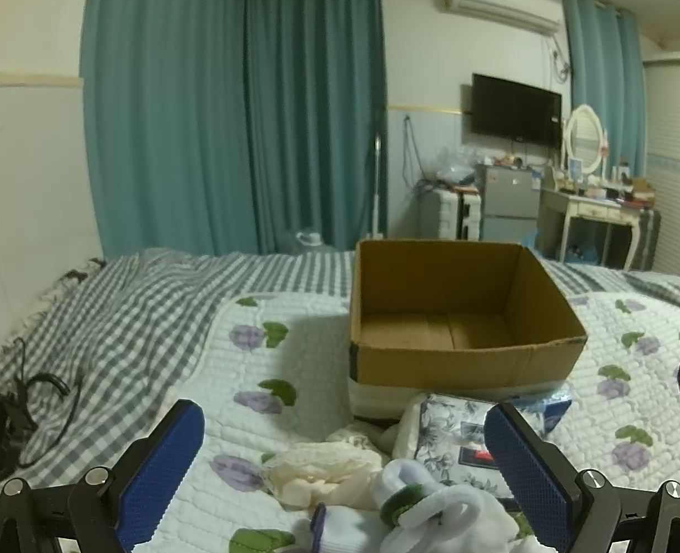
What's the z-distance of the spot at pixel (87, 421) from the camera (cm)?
23.2 cm.
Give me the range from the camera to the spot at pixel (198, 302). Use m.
0.455 m.
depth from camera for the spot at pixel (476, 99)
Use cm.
188.5 cm.
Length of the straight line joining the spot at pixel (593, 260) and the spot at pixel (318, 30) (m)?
2.419 m.
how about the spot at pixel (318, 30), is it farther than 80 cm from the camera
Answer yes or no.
Yes.
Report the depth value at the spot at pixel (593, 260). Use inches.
74.7 in.
